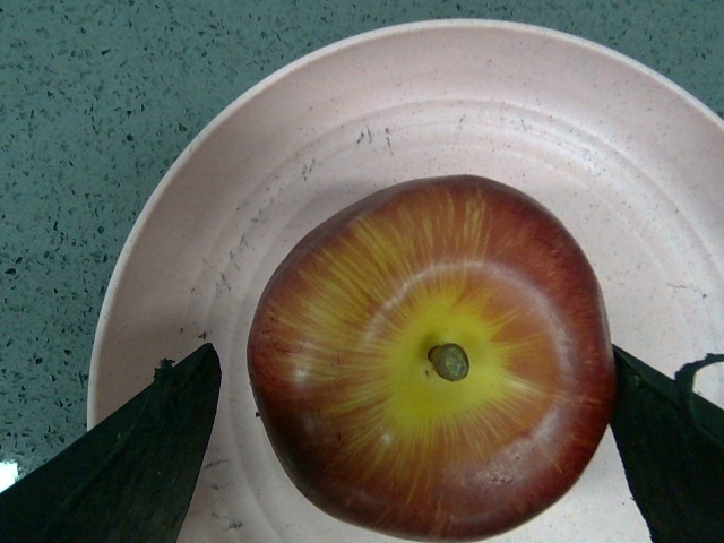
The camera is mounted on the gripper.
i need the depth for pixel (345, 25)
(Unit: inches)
6.8
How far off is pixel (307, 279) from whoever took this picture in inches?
3.3
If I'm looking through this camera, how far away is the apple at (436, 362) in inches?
3.1
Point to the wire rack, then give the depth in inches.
wire rack not visible
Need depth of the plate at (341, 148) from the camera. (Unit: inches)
5.9
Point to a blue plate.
blue plate not visible
